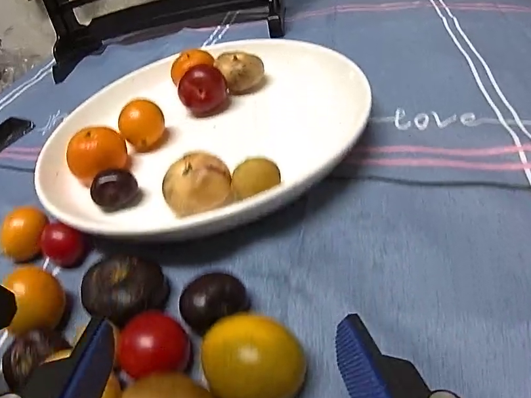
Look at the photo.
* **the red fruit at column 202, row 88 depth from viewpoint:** 310 millimetres
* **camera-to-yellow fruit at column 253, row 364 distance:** 134 millimetres
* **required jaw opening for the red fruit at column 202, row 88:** 40 millimetres
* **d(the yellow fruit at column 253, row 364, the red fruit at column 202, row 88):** 235 millimetres
